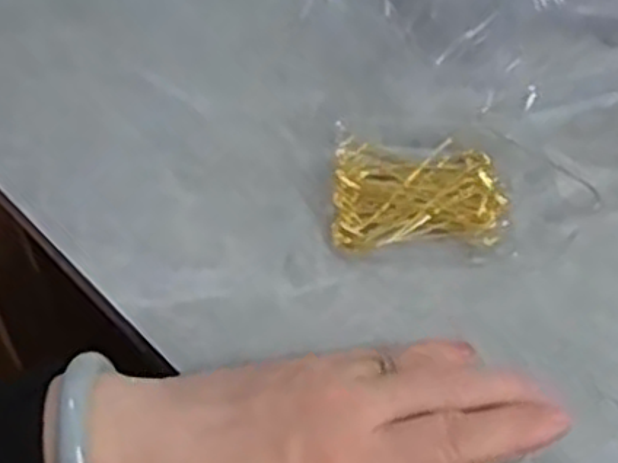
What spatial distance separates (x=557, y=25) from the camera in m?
0.426

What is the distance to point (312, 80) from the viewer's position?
41.3 cm

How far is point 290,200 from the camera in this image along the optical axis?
1.297 feet

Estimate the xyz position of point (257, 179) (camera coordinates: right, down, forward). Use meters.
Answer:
(-0.022, -0.022, 0.395)

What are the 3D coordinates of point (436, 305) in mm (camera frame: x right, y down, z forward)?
(52, 30, 388)

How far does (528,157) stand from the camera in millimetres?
405

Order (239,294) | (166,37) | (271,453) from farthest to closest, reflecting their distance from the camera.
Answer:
(166,37) > (239,294) > (271,453)

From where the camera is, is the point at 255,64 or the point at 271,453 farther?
the point at 255,64

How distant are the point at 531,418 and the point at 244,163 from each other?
0.515 feet

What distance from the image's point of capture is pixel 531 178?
15.89 inches

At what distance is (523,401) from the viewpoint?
0.331 meters

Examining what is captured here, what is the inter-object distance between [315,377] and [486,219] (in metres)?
0.101

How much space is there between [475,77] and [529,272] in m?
0.091

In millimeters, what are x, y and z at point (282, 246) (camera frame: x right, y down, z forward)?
(-11, 6, 389)

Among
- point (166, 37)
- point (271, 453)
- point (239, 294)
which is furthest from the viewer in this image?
point (166, 37)

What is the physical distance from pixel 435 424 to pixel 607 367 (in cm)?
10.4

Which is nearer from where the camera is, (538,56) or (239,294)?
(239,294)

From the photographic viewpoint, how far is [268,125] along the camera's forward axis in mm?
403

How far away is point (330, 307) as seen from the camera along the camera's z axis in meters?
0.383

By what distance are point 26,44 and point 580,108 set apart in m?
0.248

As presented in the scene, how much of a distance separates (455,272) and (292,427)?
0.111m

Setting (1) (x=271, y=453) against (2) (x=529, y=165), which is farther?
(2) (x=529, y=165)

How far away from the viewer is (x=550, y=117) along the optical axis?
1.369ft
